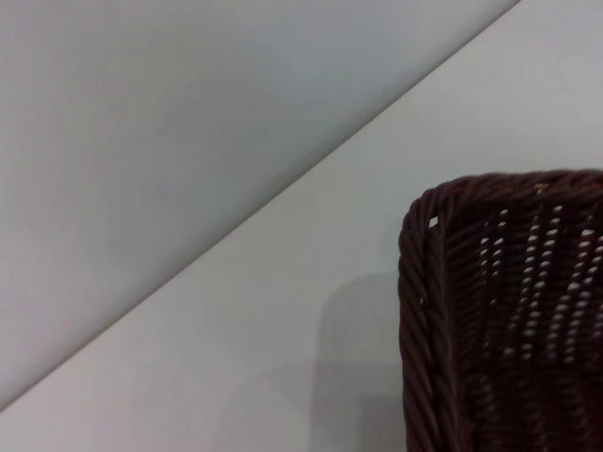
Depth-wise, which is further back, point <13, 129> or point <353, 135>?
Point <353, 135>.
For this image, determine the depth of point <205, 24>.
28.2 centimeters.
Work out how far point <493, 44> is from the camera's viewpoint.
48.0 centimeters.
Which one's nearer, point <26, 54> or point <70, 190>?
Point <26, 54>.
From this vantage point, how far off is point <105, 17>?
24.3 centimeters.
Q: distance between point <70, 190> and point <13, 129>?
4.3 centimeters.
